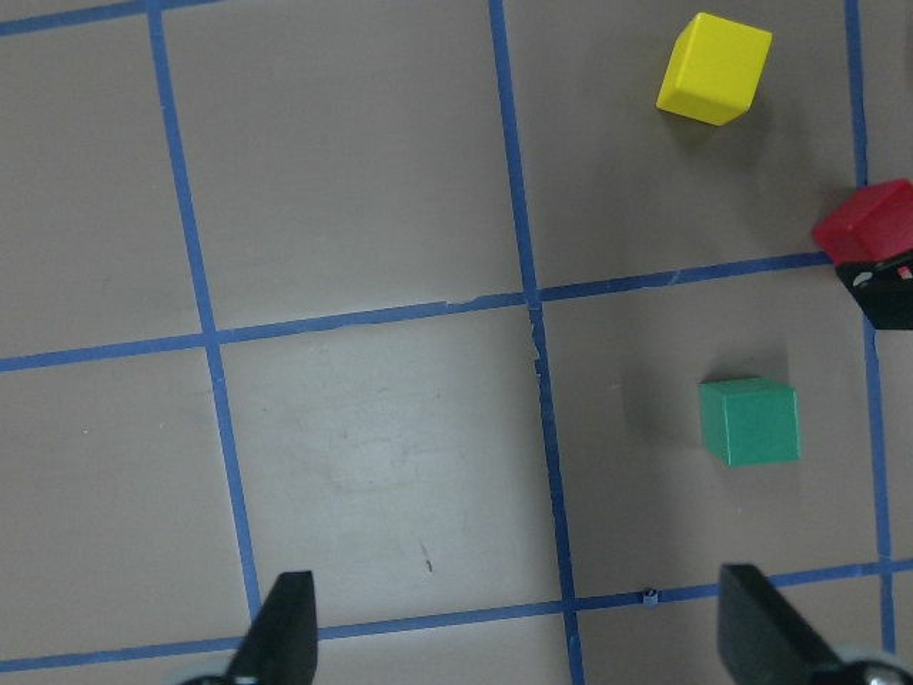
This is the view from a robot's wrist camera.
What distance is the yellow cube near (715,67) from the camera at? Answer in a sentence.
The depth is 414 millimeters.
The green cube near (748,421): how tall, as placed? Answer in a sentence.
I'd say 51 millimeters.
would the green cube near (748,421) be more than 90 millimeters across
No
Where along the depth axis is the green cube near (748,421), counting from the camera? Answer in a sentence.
It's about 440 millimeters away.
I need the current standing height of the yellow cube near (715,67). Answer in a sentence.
It's 55 millimeters tall.
